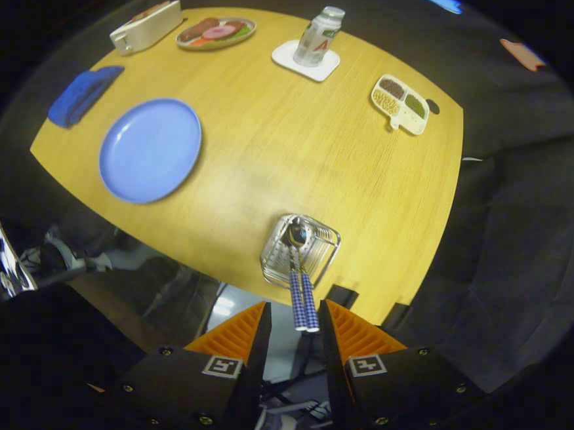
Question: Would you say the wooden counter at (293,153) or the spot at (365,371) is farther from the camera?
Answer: wooden counter at (293,153)

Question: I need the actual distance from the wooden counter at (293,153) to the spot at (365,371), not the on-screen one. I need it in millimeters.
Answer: 361

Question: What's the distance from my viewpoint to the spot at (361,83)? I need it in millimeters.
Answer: 378

